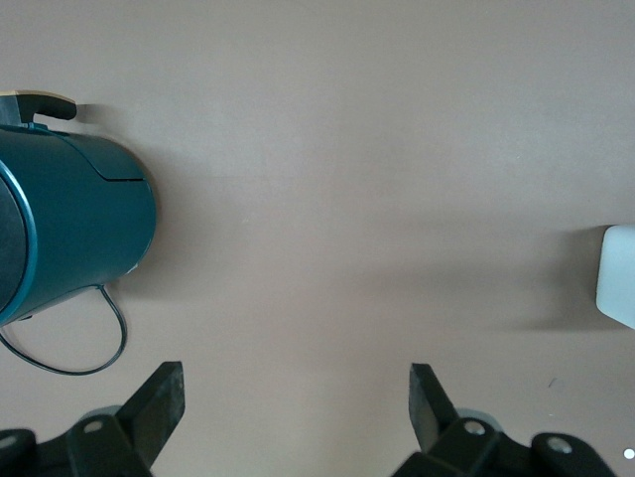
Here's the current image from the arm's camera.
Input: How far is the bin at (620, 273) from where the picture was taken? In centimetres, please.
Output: 54
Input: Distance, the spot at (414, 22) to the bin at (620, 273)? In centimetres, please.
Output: 47
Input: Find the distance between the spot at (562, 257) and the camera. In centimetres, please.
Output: 60
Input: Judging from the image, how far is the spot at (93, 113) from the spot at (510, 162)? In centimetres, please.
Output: 64
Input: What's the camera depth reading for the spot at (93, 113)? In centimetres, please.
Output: 59
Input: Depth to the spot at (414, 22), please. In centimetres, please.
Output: 55
